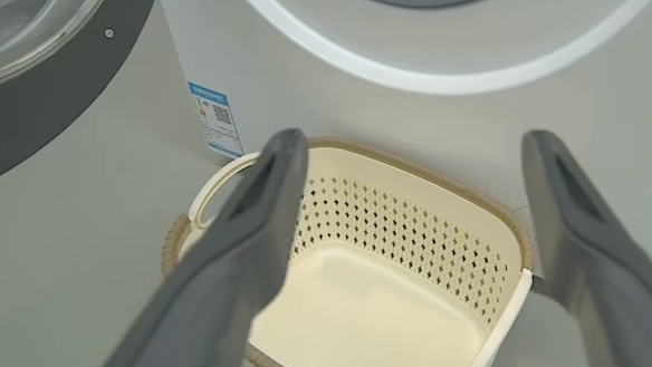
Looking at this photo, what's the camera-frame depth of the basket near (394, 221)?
22.3 inches.
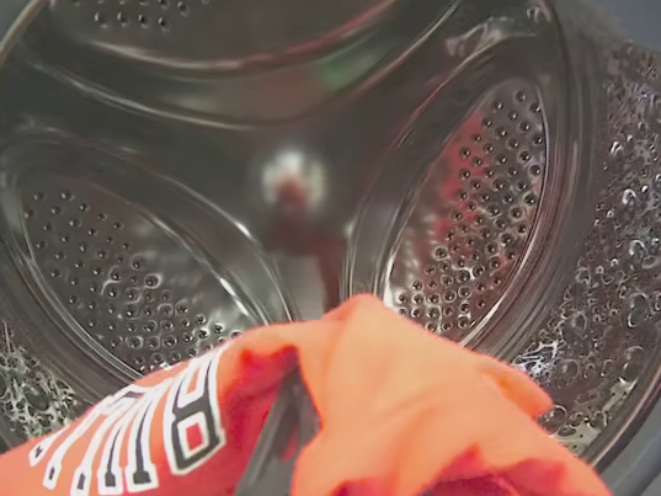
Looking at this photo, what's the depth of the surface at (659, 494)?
9.0 inches.
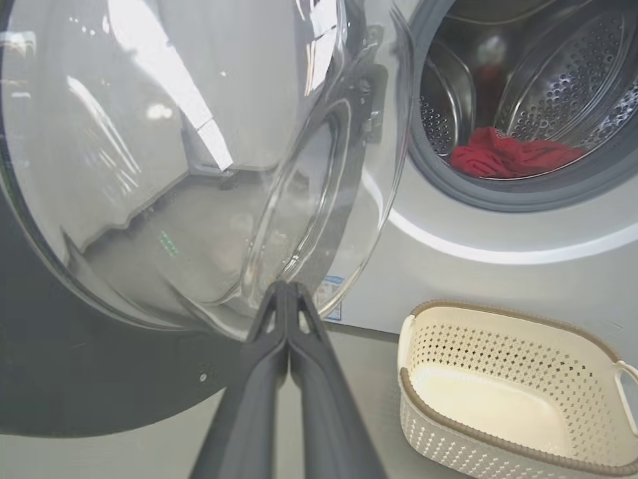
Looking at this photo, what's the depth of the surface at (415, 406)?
14.7 inches.
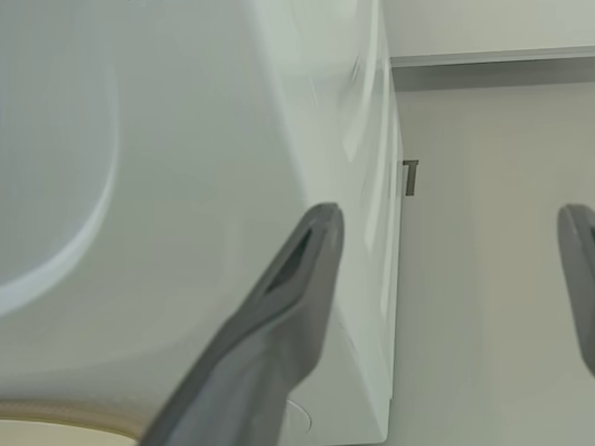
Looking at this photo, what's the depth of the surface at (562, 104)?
30.8 inches.
